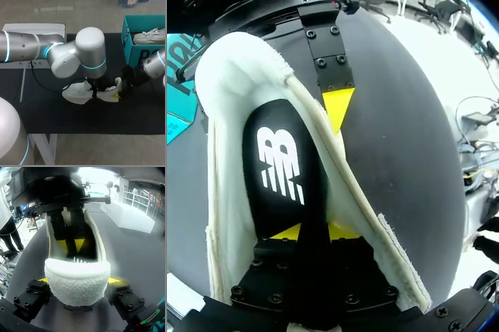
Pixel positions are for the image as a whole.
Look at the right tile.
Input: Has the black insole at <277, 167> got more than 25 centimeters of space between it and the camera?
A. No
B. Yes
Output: A
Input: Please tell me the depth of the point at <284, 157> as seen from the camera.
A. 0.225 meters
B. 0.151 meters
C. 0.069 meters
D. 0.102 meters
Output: D
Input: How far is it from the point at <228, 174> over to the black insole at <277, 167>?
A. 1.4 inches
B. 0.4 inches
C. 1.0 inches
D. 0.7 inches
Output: A
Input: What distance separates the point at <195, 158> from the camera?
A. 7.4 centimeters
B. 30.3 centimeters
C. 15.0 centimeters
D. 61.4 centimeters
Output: C
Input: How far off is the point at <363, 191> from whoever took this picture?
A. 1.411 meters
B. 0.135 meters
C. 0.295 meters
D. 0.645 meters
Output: B
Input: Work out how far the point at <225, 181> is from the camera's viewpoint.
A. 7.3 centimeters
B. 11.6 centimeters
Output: A
